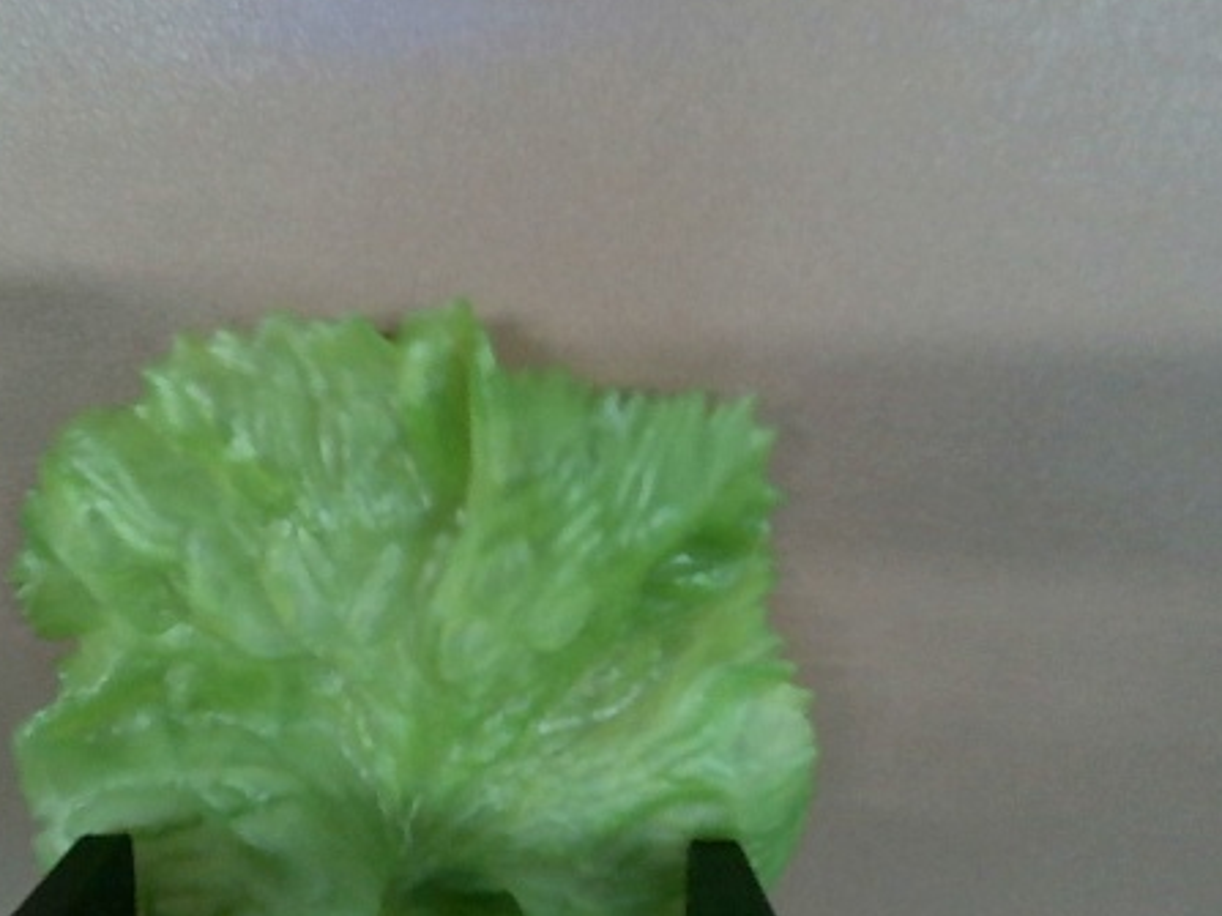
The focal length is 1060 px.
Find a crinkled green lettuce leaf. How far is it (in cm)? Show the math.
Location: (416, 690)
Edge pixels: (17, 750), (809, 702)
Span in the image = sqrt((809 - 17)^2 + (750 - 702)^2) = 793 px
Physical span: about 10.7 cm
Distance from the camera = focal length * physical span / span in the image = 1060 * 10.7 / 793 = 14.3 cm
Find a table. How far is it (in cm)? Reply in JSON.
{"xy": [1032, 239], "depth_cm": 13.7}
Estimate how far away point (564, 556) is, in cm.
13.6
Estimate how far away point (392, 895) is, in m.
0.14
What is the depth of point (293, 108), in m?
0.14
